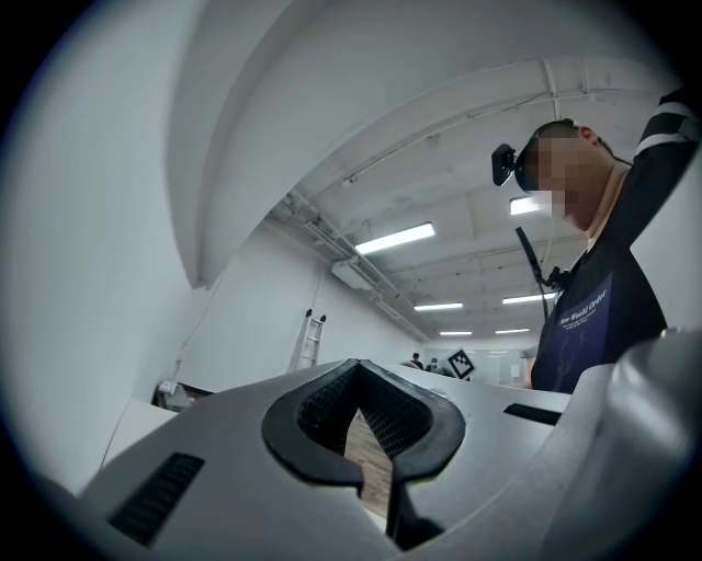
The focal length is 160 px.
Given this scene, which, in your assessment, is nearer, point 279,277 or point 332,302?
point 279,277

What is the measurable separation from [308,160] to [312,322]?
3.609 meters

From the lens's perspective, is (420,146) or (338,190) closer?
(420,146)

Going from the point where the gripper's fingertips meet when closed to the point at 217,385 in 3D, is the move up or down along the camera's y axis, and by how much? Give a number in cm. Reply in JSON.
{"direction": "down", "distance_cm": 163.7}

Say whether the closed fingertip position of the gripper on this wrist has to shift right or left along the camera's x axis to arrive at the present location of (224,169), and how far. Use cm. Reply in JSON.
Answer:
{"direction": "left", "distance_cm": 31.4}

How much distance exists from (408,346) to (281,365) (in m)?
5.806

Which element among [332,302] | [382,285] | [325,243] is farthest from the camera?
[382,285]

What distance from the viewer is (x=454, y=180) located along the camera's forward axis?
189.7 centimetres

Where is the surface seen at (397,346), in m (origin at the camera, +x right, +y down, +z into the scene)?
(1.636, 2.709, 6.281)

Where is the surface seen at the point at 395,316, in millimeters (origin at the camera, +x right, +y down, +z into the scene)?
(1314, 1251, 5487)

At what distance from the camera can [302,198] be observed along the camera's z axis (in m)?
2.400

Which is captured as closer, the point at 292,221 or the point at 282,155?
the point at 282,155

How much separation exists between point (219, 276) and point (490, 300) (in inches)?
289.73

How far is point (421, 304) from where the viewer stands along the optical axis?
19.523 feet

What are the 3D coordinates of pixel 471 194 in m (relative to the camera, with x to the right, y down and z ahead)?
(1.770, -1.322, 2.109)

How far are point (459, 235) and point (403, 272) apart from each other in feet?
5.894

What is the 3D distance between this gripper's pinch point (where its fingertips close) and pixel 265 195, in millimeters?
416

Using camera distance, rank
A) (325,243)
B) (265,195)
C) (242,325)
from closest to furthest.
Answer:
(265,195)
(242,325)
(325,243)

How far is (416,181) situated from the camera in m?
2.093

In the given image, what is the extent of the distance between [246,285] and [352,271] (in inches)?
87.00

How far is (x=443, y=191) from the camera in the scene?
2098mm

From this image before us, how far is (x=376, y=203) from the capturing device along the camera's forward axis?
2.587 metres

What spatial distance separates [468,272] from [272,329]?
4.731 metres

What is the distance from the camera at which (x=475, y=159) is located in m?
1.553

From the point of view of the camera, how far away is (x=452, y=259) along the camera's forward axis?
3.485 m

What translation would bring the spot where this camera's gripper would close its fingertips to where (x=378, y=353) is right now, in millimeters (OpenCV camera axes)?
(734, 2428, 5142)

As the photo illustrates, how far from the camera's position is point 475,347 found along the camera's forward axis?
5768mm
